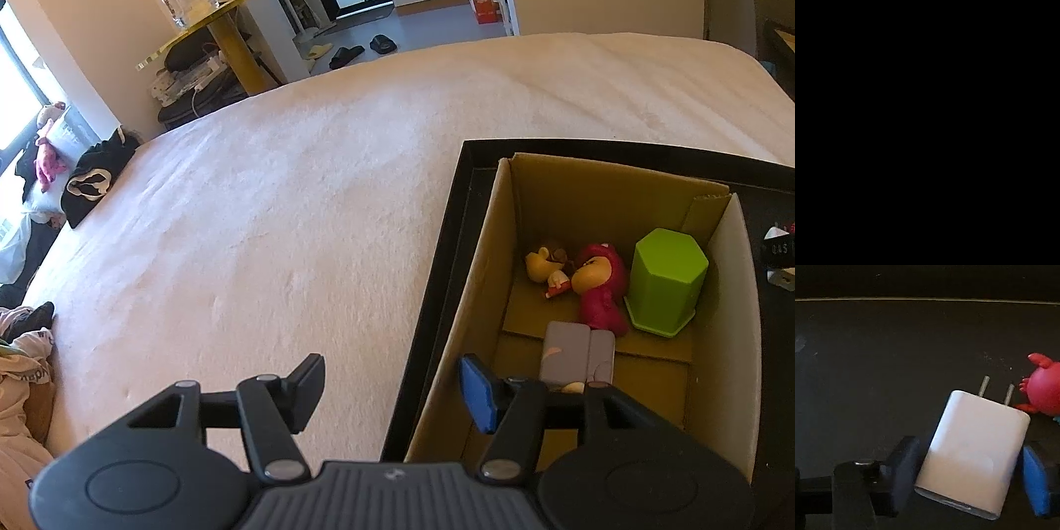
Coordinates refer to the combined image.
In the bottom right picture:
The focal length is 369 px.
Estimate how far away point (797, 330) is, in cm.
18.9
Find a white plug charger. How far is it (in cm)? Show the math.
Position in the image: (973, 453)
Edges: (954, 507), (993, 400)
Size in the image = √((993 - 954)² + (507 - 400)²) = 114 px
True size ≈ 3.9 cm
Depth = focal length × true size / size in the image = 369 × 3.9 / 114 = 12.6 cm
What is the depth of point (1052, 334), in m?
0.196
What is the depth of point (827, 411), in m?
0.166
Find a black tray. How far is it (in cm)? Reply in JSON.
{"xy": [860, 279], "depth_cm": 19.2}
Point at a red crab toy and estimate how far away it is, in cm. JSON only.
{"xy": [1055, 390], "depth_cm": 15.4}
